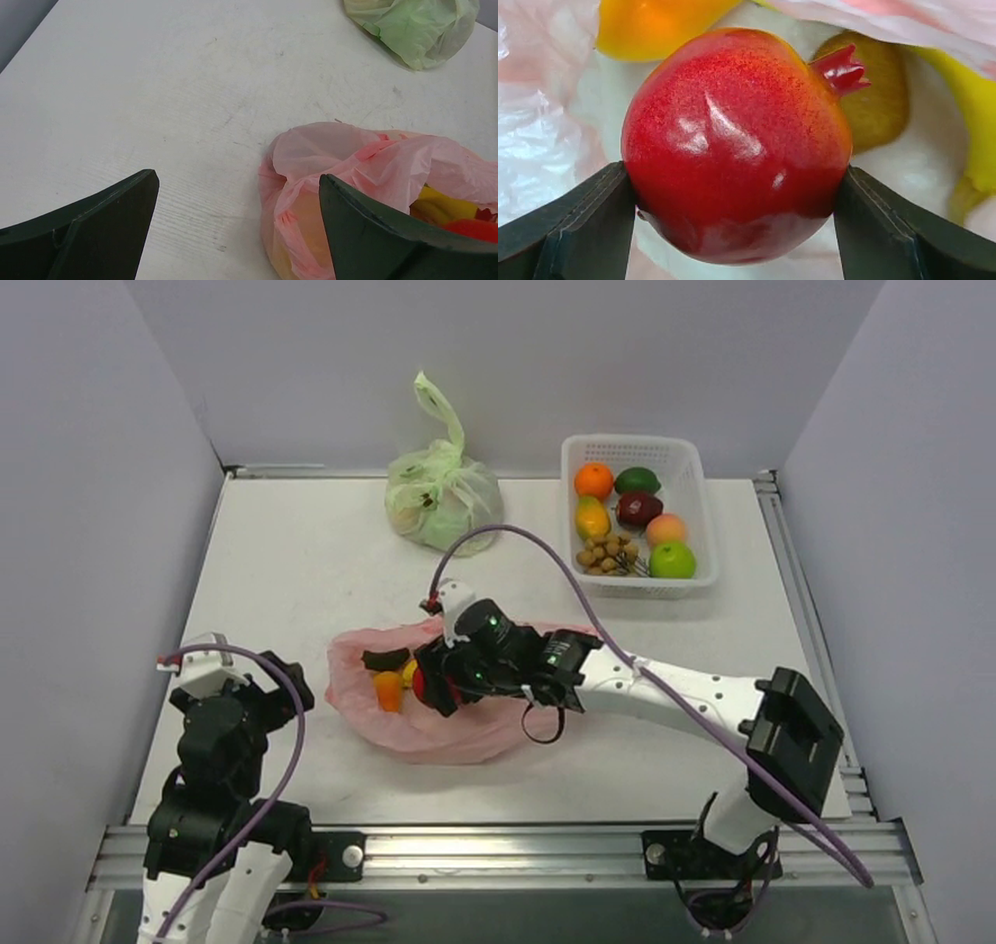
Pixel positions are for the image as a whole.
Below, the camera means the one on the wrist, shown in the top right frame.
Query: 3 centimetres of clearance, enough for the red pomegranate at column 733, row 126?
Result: No
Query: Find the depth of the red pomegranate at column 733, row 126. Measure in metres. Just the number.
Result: 0.113
